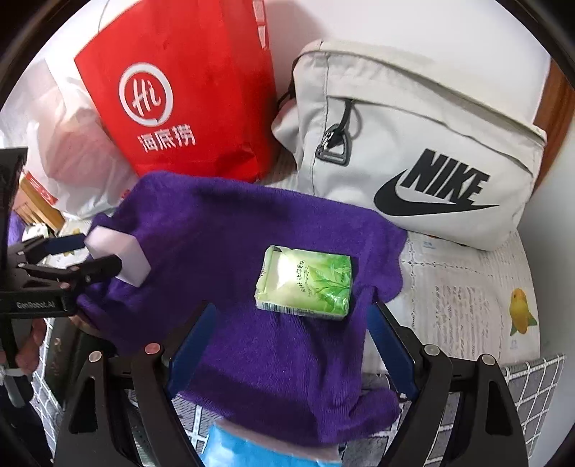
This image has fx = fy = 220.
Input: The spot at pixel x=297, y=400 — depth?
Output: 14.1 cm
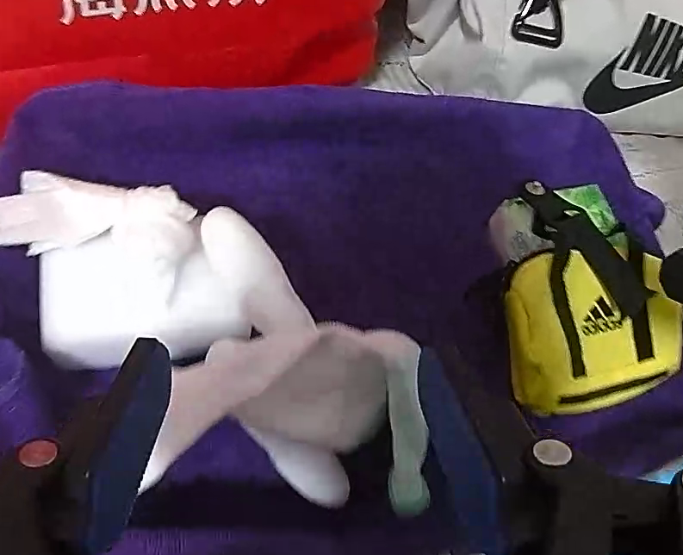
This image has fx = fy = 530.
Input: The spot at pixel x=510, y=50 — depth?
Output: 26.9 cm
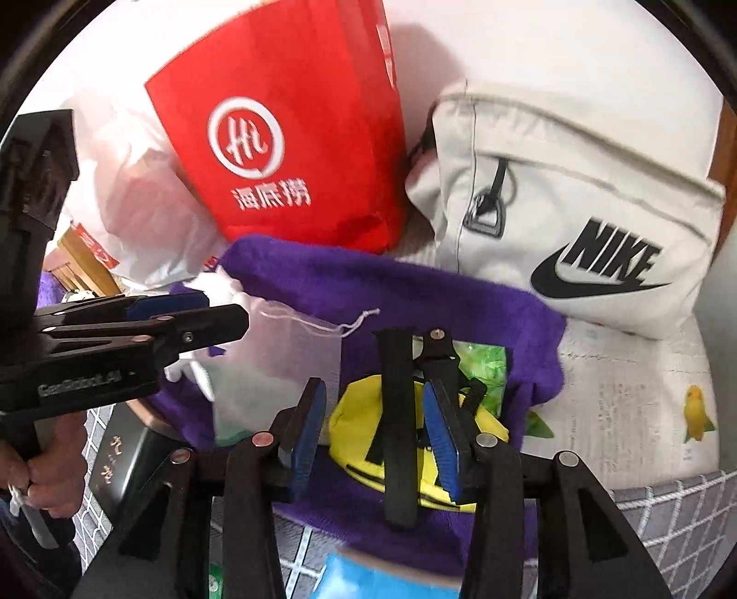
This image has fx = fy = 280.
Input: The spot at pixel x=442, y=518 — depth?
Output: 13.9 cm
